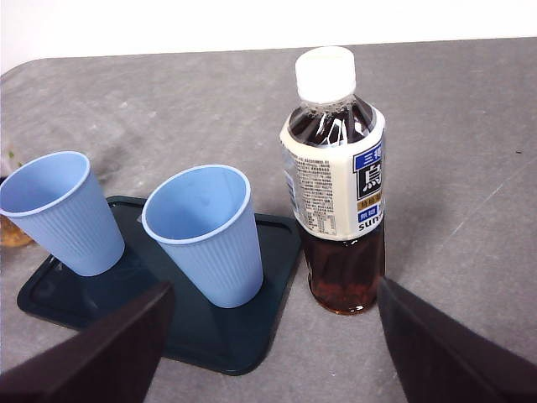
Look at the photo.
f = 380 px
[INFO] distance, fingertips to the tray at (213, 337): 214 millimeters.
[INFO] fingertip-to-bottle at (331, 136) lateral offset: 29 millimeters to the right.
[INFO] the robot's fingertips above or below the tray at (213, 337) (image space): Above.
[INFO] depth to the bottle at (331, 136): 199 millimeters.
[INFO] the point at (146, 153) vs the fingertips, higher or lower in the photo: Higher.
